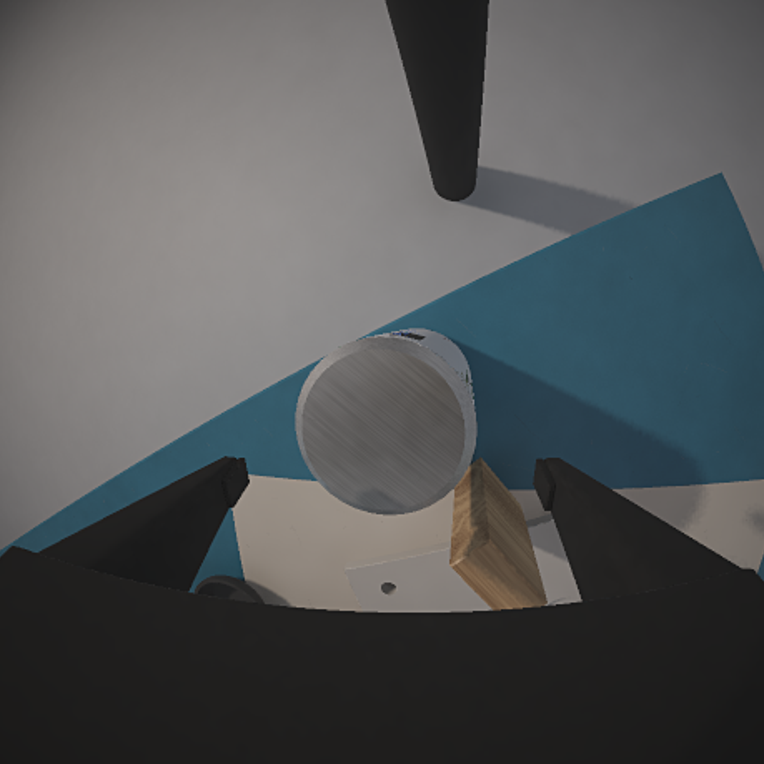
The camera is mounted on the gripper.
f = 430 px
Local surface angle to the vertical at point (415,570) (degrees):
90
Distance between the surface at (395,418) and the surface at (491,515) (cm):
8.0
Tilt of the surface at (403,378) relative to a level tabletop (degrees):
0
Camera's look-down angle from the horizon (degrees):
76
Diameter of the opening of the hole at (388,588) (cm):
1.1
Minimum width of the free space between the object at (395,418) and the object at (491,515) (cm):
2.9
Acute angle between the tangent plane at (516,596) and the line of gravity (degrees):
90
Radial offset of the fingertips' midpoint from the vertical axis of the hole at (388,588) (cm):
14.2
